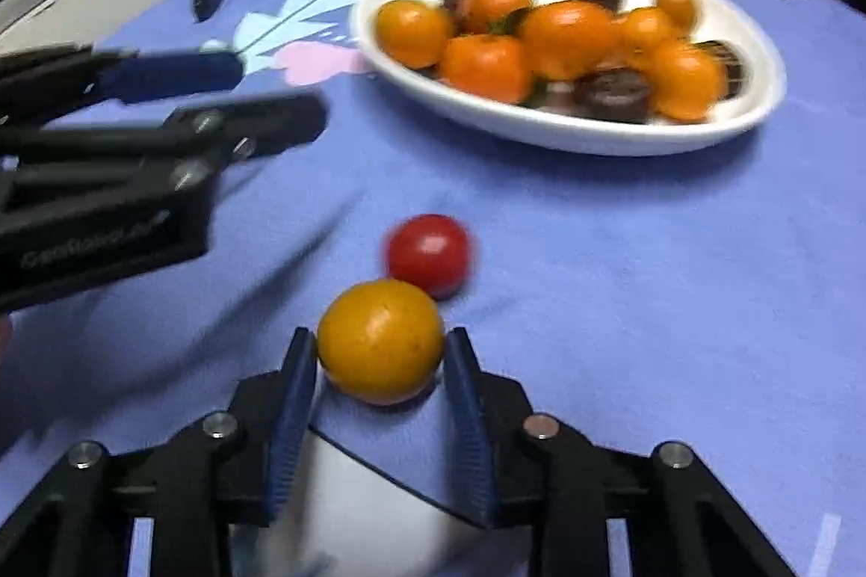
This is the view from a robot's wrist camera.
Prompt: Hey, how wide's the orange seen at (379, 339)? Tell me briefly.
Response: 3.4 cm, roughly.

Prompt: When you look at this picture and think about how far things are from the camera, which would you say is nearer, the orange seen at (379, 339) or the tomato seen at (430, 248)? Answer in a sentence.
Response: It's the orange.

